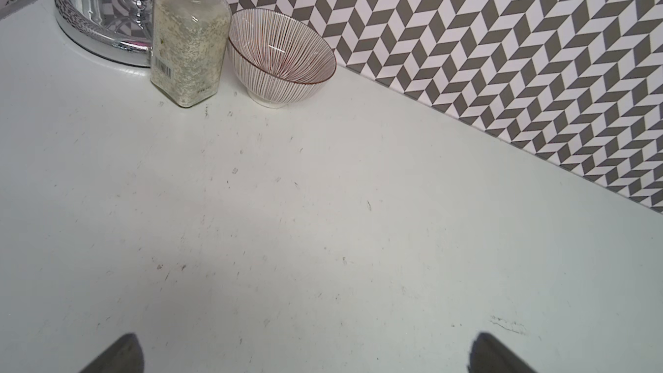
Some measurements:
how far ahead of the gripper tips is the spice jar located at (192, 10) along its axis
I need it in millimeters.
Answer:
213 mm
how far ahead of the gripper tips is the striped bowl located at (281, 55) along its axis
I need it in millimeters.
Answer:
325 mm
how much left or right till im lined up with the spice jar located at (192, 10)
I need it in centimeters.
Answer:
Left 7.9 cm
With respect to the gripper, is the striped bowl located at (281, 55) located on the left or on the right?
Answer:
Left
